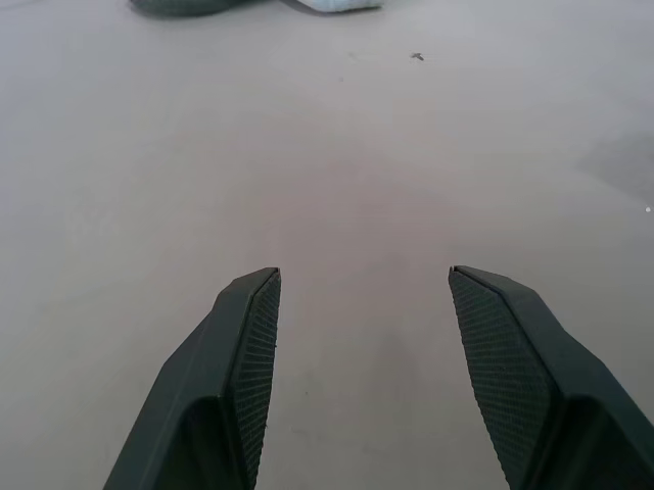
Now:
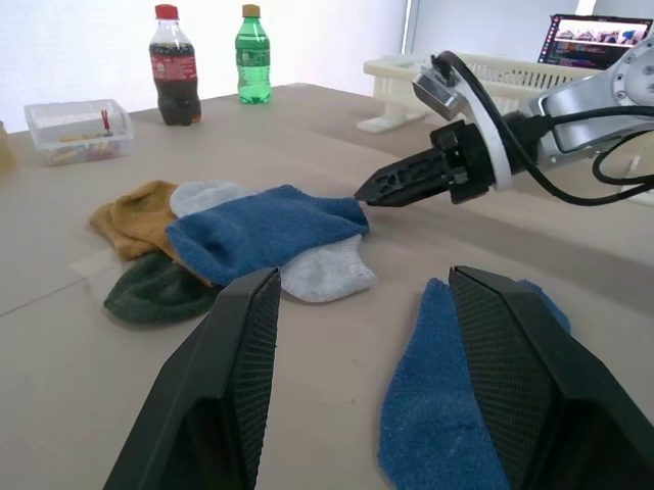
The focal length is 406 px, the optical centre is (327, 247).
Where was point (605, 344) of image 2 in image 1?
[614, 77]
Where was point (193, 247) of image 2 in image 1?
out of view
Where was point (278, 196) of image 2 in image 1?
out of view
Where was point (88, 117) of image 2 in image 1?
out of view
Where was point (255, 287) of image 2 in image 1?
on the gripper
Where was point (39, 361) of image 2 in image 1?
[66, 40]
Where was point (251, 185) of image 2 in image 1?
out of view
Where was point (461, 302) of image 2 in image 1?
on the gripper
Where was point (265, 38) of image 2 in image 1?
out of view
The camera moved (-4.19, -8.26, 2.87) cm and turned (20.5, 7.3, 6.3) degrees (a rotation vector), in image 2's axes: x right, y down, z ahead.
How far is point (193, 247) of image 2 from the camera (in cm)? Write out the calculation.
Match in image 1: out of view, so can't triangulate
Depth by eye ≈ 26.5 cm
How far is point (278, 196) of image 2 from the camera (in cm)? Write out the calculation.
Match in image 1: out of view, so can't triangulate
Depth by eye ≈ 35.6 cm
